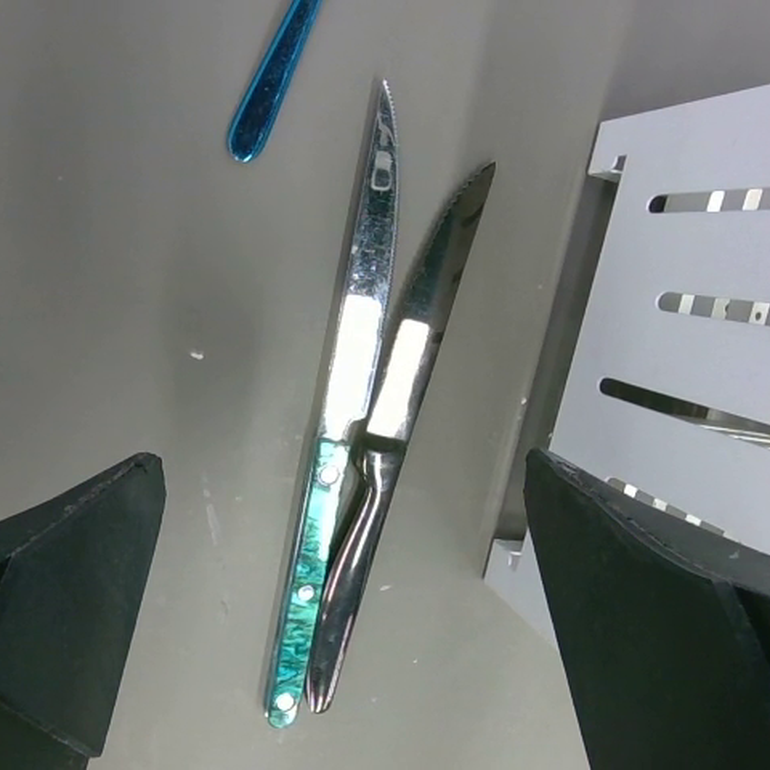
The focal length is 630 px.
What is the forward (approach-axis) distance from the jaw tips to the blue fork? A rough figure will do. Reply in plain English.
Answer: In the gripper's forward direction, the gap from the tips to the blue fork measures 11 cm.
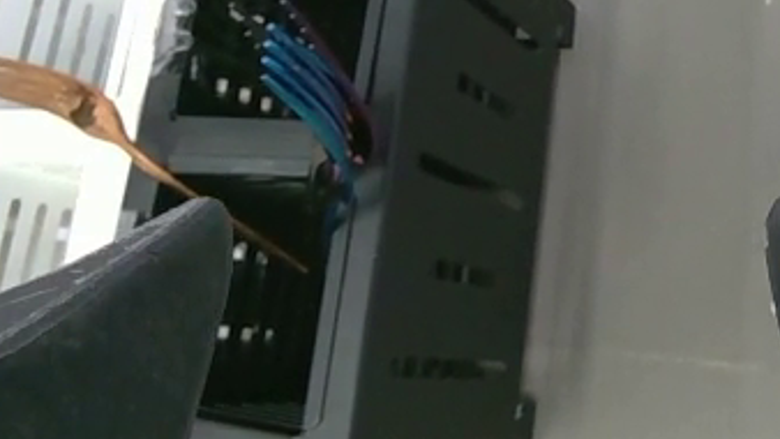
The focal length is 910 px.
What is the forward (approach-axis) distance from the jaw tips to the copper fork? A rough figure will do. Reply in plain English.
Answer: In the gripper's forward direction, the gap from the tips to the copper fork measures 10 cm.
